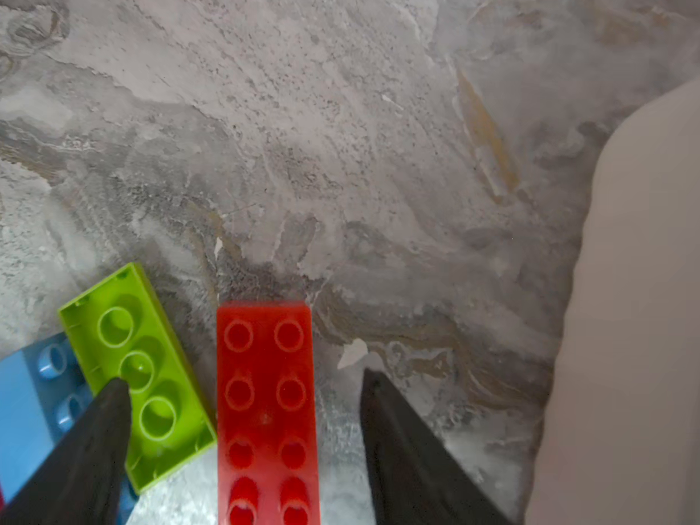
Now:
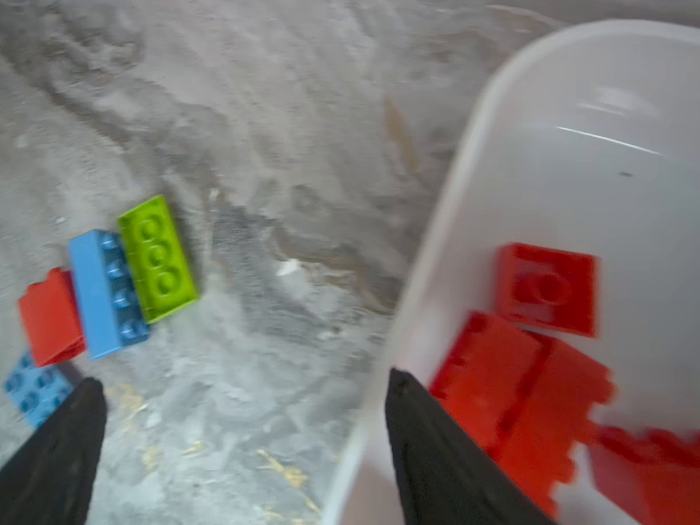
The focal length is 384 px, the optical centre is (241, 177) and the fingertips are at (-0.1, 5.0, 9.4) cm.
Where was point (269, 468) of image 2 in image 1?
out of view
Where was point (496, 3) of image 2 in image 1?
out of view
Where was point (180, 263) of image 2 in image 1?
[177, 373]
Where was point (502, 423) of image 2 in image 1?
out of view
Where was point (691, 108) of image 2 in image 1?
out of view
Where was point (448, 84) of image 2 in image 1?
[545, 59]
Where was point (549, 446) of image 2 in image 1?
out of view
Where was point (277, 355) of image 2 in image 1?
[352, 497]
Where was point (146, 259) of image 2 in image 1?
[120, 375]
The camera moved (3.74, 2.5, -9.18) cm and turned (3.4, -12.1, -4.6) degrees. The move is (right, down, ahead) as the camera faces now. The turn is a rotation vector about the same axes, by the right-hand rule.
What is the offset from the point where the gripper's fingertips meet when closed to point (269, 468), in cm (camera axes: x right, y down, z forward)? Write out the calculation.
Match in image 1: out of view, so can't triangulate
Estimated depth ≈ 19.8 cm
Right of the camera ≈ 1.5 cm
Down from the camera ≈ 14.1 cm
From the fingertips = (right, down, depth) − fingertips = (1.5, 14.1, 19.8) − (-0.1, 5.0, 9.4) = (1.6, 9.1, 10.4) cm
Would the fingertips close on that exact spot? no
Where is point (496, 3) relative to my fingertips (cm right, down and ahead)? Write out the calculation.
Match in image 1: out of view, so can't triangulate
Estimated depth ≈ 22.4 cm
Right of the camera ≈ 15.0 cm
Down from the camera ≈ -9.6 cm
From the fingertips = (right, down, depth) − fingertips = (15.0, -9.6, 22.4) − (-0.1, 5.0, 9.4) = (15.1, -14.6, 13.0) cm
Would the fingertips close on that exact spot? no
